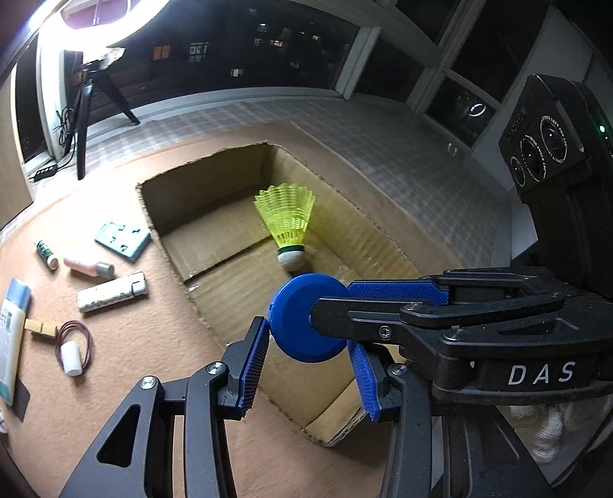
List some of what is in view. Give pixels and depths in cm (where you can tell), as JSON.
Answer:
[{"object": "pink bottle", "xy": [88, 267]}, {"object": "round blue lid", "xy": [302, 326], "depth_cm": 11.4}, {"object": "teal card", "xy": [122, 236], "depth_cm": 19.4}, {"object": "green tube", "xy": [45, 252]}, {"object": "patterned white case", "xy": [111, 293], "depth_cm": 15.8}, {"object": "clothespin", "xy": [40, 327]}]

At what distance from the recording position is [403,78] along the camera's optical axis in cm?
86.9

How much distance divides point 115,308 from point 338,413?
8.26 inches

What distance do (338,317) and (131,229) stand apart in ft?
0.775

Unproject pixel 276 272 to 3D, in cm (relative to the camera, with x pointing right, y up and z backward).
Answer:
(-3.1, -1.1, -22.9)

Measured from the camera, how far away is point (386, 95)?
914mm

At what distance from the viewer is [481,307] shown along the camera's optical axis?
6.2cm

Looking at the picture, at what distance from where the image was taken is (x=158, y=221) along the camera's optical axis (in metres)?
0.210

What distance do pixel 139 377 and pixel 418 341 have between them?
0.200 metres

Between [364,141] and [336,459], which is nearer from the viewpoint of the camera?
[336,459]

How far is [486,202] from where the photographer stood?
23.53 inches

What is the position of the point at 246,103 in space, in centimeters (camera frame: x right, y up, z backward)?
(-15.2, 39.2, -47.3)

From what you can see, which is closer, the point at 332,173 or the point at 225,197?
the point at 225,197

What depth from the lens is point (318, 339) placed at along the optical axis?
113mm

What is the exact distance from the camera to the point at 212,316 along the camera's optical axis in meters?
0.187

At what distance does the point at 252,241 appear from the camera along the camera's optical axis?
0.239 meters

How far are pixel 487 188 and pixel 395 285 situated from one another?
97.0cm

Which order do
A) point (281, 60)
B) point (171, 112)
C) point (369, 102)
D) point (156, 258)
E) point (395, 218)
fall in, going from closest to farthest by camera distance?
point (156, 258) < point (395, 218) < point (171, 112) < point (281, 60) < point (369, 102)
